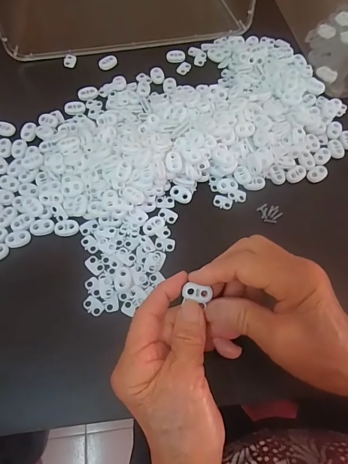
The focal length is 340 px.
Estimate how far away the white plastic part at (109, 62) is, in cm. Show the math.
Edge pixels: (98, 63), (117, 63)
Physical span ≈ 2.3 cm
Span in pixels = 117 - 98 = 19 px
Depth = focal length · physical span / span in pixels = 340 · 2.3 / 19 = 41.2 cm
